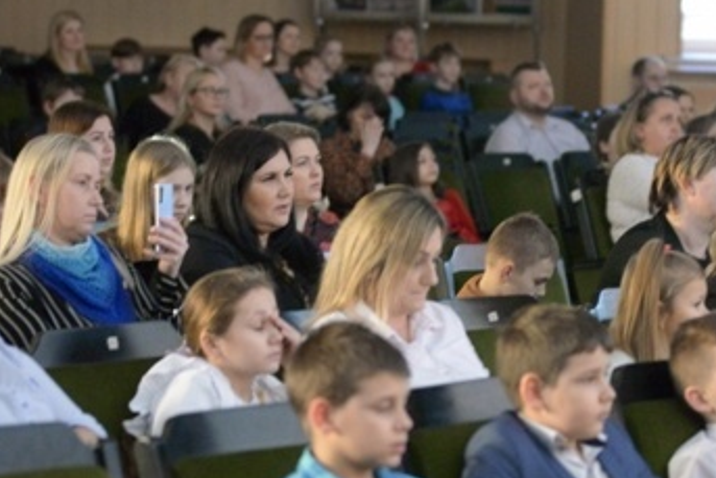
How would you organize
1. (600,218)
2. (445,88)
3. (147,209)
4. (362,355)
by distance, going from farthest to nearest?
(445,88) → (600,218) → (147,209) → (362,355)

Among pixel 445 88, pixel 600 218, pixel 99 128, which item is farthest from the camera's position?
pixel 445 88

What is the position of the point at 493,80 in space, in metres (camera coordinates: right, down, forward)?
(1.07, -1.25, 18.09)

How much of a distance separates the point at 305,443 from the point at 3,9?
740 inches

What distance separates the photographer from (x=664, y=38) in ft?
67.6

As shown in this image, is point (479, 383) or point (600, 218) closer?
point (479, 383)

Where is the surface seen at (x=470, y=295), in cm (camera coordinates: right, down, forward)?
(36, 18, 725)

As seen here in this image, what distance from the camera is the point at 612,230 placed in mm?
9815

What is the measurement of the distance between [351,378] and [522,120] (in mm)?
8831

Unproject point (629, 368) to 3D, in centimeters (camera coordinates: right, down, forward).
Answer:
(65, 31, 550)

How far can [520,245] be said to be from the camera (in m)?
7.11

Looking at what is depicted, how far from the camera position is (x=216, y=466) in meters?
4.50

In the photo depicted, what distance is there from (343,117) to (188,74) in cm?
236

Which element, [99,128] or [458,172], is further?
[458,172]

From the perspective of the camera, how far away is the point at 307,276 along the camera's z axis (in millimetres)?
7100

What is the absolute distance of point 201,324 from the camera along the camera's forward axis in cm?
531

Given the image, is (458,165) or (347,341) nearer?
(347,341)

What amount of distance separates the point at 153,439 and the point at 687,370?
1473 millimetres

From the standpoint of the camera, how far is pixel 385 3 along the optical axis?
22.2 metres

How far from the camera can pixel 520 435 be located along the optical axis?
476 centimetres

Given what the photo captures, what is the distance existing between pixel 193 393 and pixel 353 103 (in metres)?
7.21

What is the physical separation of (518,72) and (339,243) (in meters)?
7.48

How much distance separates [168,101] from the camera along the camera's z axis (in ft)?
40.4
